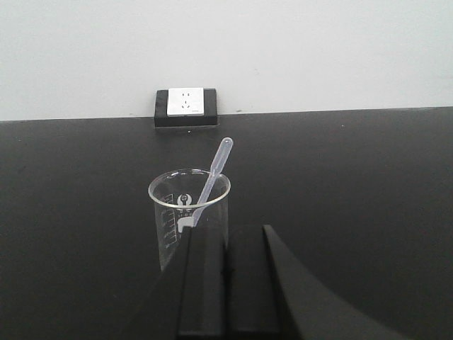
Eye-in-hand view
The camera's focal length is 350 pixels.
For a two-finger grasp, how wide is the wall socket @ (186, 100)? A rough figure will do.
8 cm

